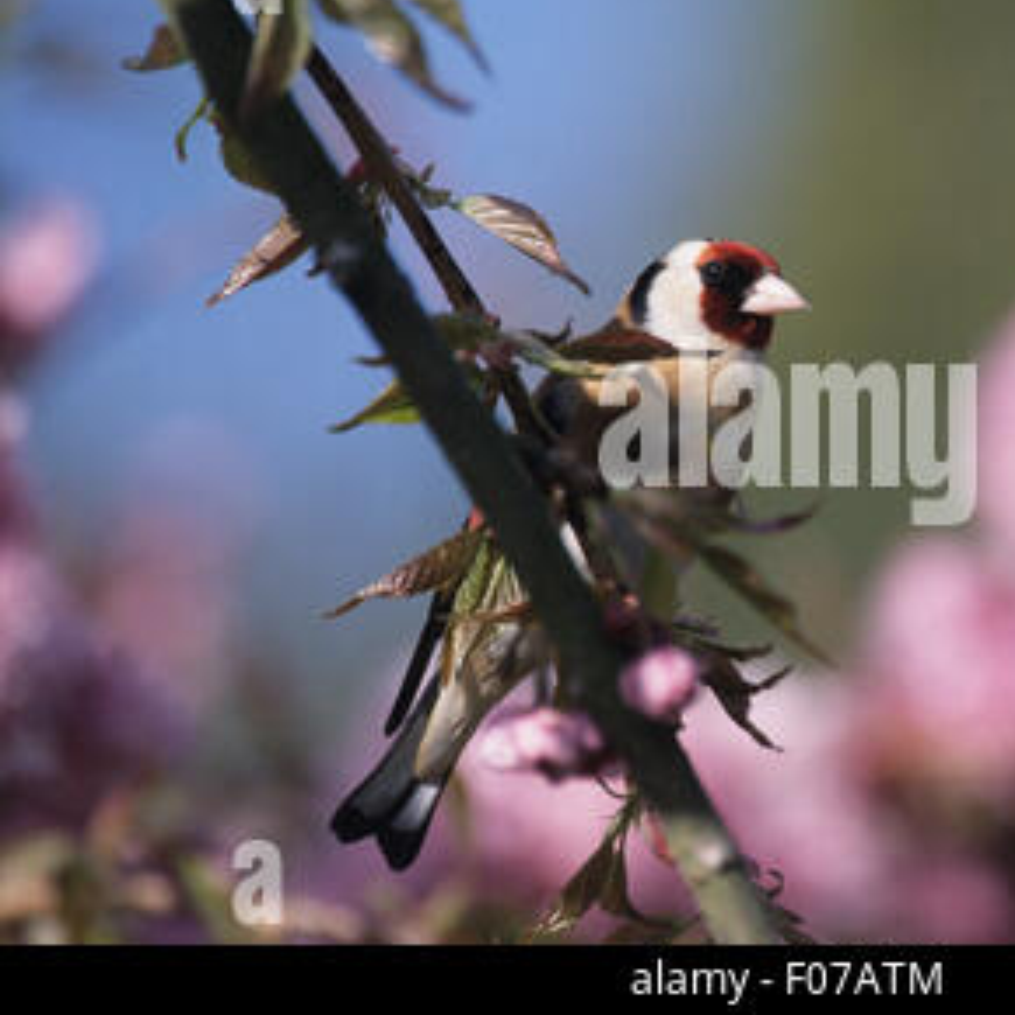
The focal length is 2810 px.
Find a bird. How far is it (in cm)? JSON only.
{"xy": [575, 414], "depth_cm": 48.2}
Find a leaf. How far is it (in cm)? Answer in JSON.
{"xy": [379, 26], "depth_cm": 41.0}
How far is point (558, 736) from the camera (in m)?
0.42
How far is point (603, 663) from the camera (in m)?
0.41
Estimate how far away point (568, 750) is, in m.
0.42
